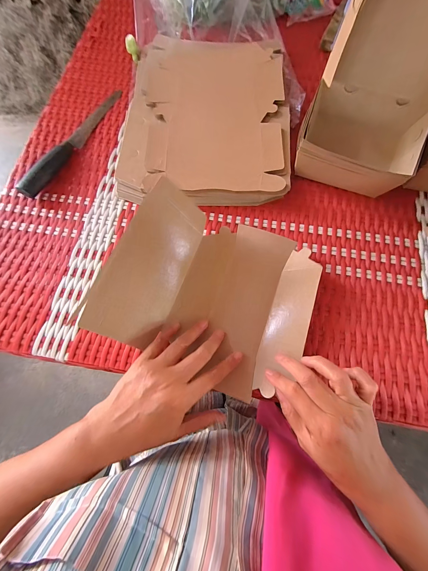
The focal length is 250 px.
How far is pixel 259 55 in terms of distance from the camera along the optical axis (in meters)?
0.408

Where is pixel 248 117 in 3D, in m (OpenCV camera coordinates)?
(0.053, -0.260, 0.381)

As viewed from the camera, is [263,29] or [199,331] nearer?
[199,331]

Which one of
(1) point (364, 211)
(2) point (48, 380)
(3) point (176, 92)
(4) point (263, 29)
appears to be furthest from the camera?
(2) point (48, 380)

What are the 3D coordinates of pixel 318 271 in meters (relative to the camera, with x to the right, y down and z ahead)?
(0.128, -0.017, 0.302)

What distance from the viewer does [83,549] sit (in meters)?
0.169

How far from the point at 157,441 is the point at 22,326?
0.222 meters

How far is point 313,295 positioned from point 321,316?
36 mm

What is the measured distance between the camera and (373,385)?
0.235 metres

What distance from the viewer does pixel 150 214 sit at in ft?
0.944

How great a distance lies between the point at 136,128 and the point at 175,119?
0.204ft

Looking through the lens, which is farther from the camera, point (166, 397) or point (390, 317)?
point (390, 317)

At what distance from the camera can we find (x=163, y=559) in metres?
0.174

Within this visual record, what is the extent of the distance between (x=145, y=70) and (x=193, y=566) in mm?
630

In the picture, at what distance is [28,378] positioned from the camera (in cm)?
98.6

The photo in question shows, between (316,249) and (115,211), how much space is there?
0.974 ft

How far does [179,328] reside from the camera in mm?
299

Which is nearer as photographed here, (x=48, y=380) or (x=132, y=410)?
(x=132, y=410)

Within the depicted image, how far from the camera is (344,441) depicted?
219 millimetres

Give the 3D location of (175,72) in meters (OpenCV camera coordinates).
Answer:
(-0.066, -0.361, 0.418)

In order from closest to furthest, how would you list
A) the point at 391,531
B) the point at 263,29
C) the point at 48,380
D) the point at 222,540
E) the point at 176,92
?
the point at 222,540 → the point at 391,531 → the point at 176,92 → the point at 263,29 → the point at 48,380

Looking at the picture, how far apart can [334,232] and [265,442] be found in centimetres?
28.5

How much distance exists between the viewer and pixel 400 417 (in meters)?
0.273
